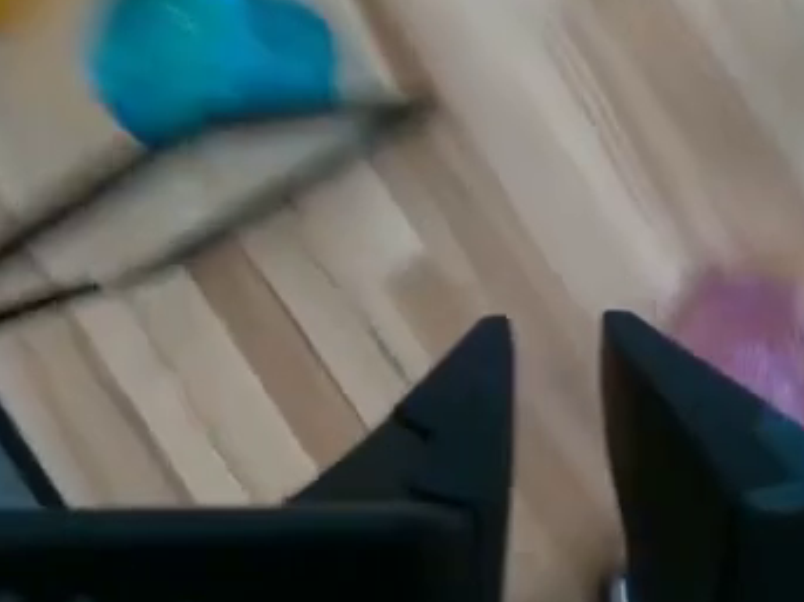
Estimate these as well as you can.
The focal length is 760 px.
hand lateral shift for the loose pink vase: right 10.6 cm
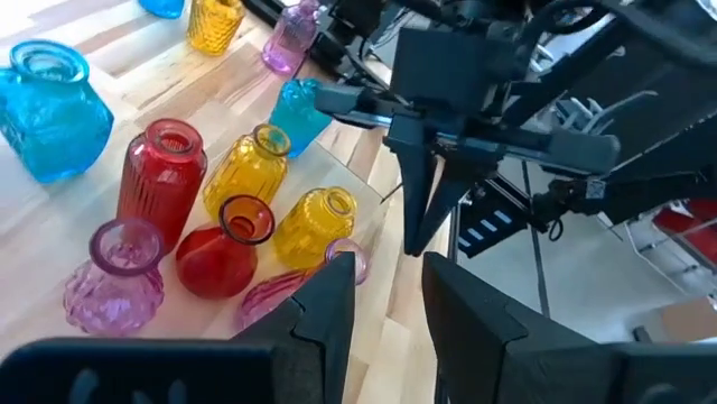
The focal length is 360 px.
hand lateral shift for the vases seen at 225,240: left 12.0 cm
